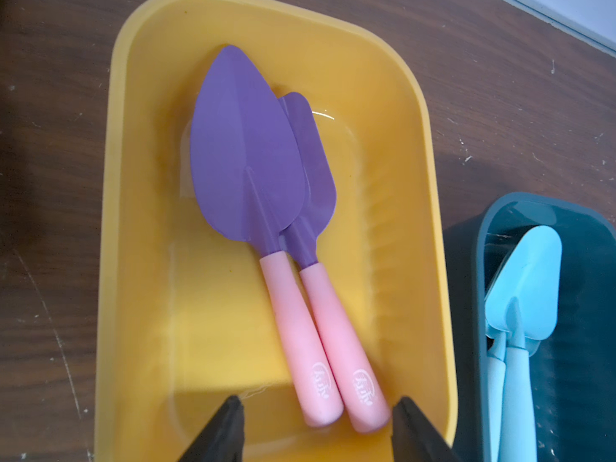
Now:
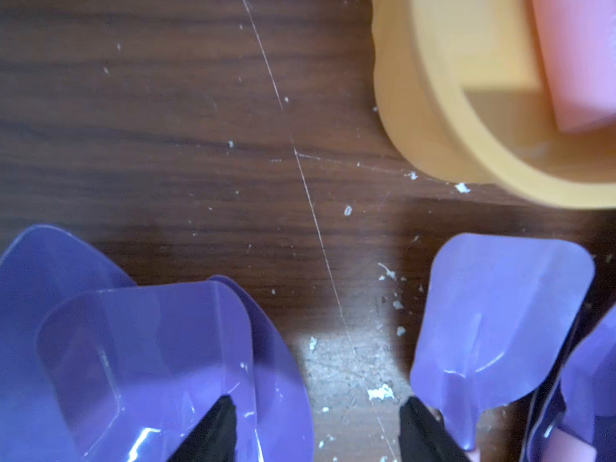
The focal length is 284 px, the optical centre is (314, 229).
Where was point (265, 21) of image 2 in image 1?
[75, 352]
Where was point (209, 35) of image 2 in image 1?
[20, 367]
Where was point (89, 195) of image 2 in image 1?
out of view
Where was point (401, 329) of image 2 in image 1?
out of view
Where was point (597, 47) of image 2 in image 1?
[308, 381]
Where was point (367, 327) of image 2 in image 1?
out of view
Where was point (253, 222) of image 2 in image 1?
out of view
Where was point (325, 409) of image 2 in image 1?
out of view
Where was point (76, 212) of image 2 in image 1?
out of view
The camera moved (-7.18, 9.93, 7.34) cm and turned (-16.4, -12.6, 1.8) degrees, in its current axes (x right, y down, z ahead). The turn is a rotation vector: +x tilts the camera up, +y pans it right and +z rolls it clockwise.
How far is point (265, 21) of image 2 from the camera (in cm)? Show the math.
Match in image 1: (75, 352)
Lens distortion: small, but non-square pixels can throw off triangulation
Depth by eye: about 12.0 cm
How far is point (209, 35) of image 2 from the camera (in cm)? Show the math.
Match in image 1: (20, 367)
Lens distortion: small, but non-square pixels can throw off triangulation
Depth by eye: about 11.9 cm
